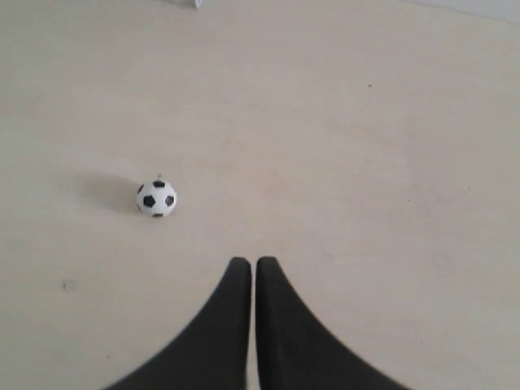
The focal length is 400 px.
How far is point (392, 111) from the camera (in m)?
0.46
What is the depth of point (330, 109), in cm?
45.3
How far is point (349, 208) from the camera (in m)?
0.40
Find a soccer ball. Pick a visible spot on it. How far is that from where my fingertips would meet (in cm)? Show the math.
Where the fingertips would meet: pixel (257, 284), depth: about 12.0 cm
Soccer ball: pixel (156, 199), depth: about 34.9 cm
Ahead = object depth - fingertip depth = 34.9 - 12.0 = 22.9 cm
Right of the fingertips: about -8.9 cm
Down from the fingertips: about -1.3 cm
Straight-line distance = sqrt(ahead^2 + right^2 + down^2) = sqrt(22.9^2 + (-8.9)^2 + (-1.3)^2) = 24.6 cm
